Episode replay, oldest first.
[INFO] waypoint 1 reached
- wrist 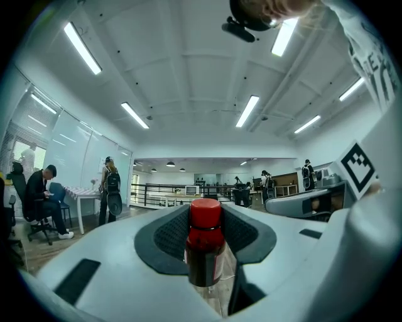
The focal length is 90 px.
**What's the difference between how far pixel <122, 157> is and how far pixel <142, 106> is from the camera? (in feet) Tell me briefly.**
by 1.6 feet

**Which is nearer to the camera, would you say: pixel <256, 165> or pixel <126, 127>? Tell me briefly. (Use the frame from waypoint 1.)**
Going with pixel <126, 127>.

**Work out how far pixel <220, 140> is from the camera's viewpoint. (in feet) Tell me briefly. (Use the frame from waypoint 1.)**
Its depth is about 12.9 feet.

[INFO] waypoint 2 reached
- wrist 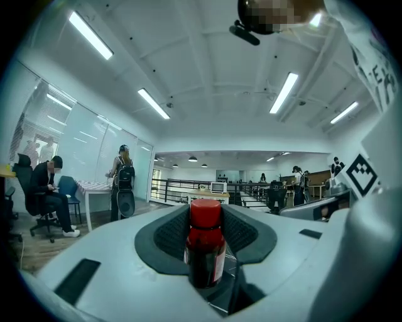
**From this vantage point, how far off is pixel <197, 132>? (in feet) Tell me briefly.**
Its depth is about 11.9 feet.

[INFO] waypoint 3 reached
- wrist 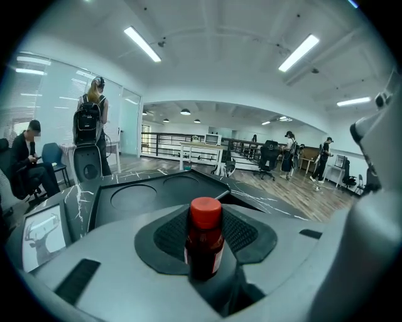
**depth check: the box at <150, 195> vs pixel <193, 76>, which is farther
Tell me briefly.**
Pixel <193, 76> is the farther one.

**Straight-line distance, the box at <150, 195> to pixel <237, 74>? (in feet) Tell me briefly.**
Best guess: 12.7 feet.

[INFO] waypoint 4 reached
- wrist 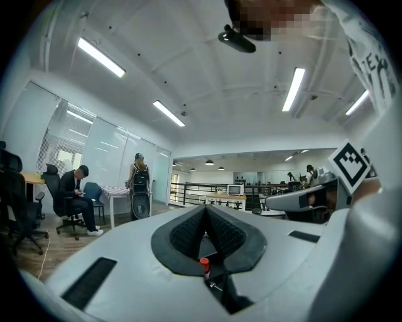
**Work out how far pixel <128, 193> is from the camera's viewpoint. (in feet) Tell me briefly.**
That's 5.1 feet.

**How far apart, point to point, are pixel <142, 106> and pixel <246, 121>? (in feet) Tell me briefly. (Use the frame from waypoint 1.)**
It's about 13.3 feet.

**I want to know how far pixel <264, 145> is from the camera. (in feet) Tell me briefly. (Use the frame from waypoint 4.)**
Its depth is about 9.5 feet.

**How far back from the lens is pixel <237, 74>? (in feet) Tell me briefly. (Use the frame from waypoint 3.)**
I'd say 7.9 feet.

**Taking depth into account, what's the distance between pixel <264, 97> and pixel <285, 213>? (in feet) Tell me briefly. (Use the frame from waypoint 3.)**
That's roughly 12.0 feet.

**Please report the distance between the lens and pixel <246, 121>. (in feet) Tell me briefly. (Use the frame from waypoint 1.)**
Estimated at 12.2 feet.

